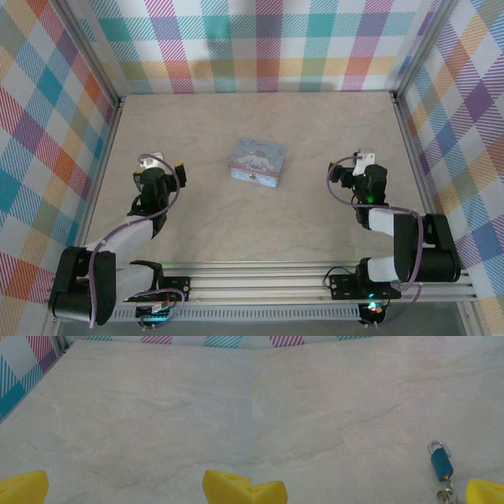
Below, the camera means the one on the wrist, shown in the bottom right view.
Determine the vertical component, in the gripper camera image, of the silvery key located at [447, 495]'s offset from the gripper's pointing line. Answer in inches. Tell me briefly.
2.6 inches down relative to the gripper axis.
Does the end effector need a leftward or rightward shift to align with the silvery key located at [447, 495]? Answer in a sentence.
It's right for the silvery key located at [447, 495].
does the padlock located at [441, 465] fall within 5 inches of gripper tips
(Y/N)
Y
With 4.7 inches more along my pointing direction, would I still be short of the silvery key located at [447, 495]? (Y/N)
N
